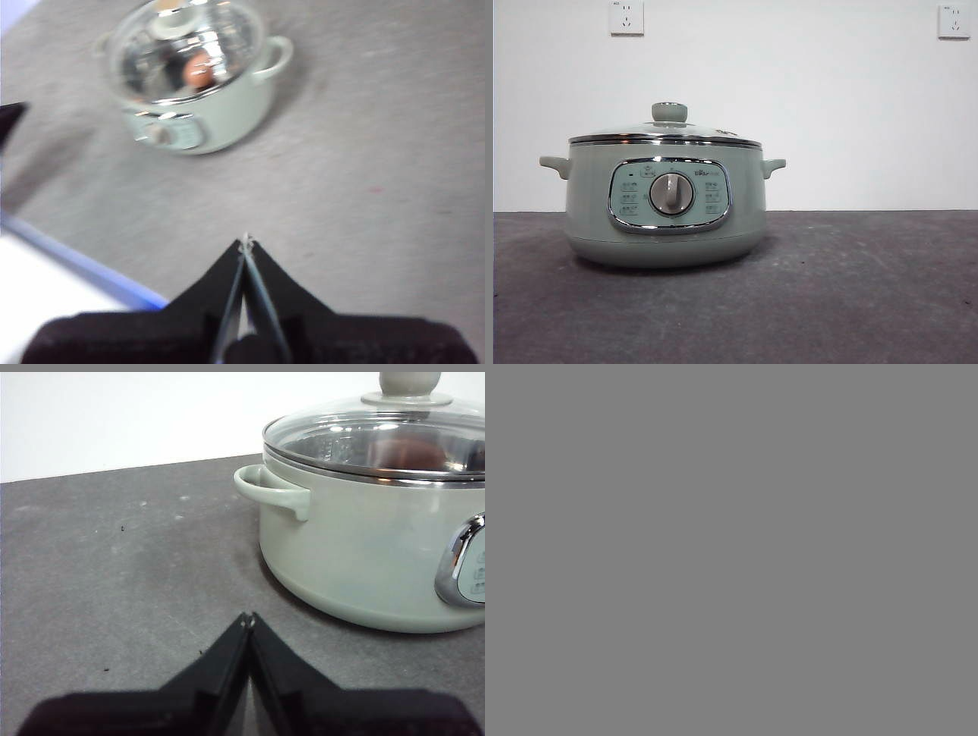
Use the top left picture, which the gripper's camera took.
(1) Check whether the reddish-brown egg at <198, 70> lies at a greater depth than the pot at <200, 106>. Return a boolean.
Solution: true
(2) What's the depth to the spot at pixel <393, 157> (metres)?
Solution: ~0.496 m
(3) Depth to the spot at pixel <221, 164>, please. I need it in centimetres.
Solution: ~53.8 cm
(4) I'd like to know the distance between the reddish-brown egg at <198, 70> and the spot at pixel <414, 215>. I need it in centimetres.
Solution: ~37.2 cm
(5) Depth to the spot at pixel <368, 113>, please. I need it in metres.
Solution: ~0.540 m
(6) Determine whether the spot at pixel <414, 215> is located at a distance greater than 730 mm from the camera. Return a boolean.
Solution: false
